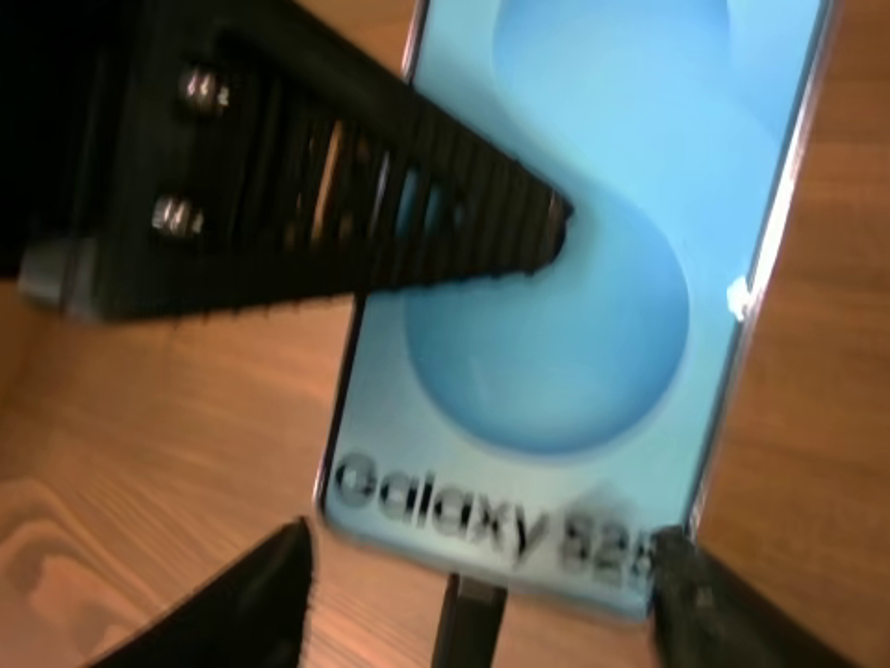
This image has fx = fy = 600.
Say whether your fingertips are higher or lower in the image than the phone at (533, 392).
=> Lower.
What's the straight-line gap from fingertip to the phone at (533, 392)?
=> Around 3.0 cm.
